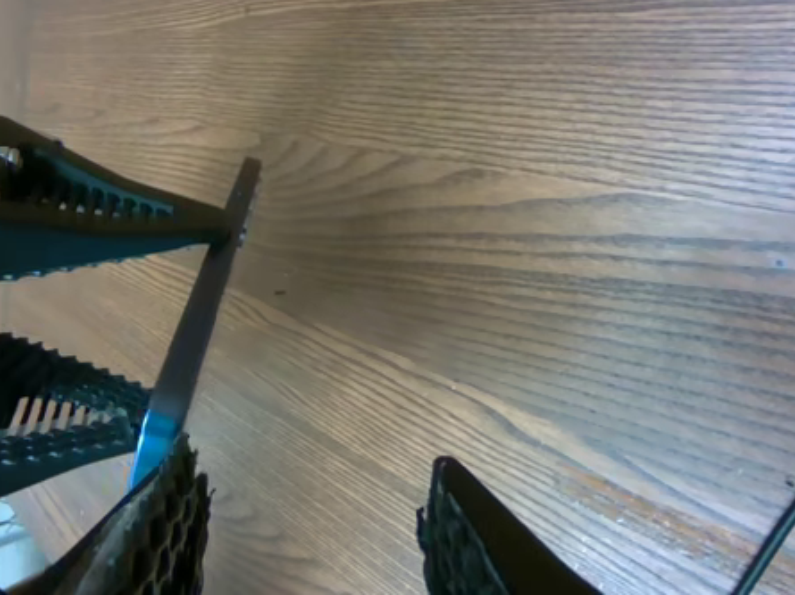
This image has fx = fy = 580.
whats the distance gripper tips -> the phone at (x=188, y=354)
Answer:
4.9 cm
